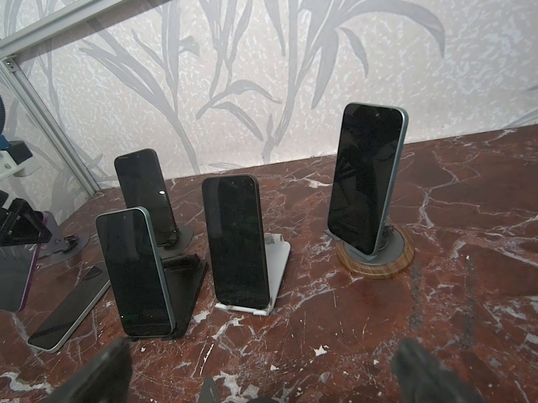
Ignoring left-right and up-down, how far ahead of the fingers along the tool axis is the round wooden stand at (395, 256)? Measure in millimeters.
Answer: 194 millimeters.
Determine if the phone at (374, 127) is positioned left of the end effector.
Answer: No.
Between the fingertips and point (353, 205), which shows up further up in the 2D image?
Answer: Point (353, 205).
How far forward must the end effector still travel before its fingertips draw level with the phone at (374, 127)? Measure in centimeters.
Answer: 20.3 centimeters.
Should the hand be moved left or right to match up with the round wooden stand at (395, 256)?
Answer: Right.
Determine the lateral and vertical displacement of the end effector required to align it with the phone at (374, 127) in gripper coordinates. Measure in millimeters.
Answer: Right: 117 millimeters, then up: 25 millimeters.
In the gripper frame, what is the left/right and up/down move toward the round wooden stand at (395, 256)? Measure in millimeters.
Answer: Right: 166 millimeters, then down: 118 millimeters.
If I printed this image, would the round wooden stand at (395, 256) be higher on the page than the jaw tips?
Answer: Yes.
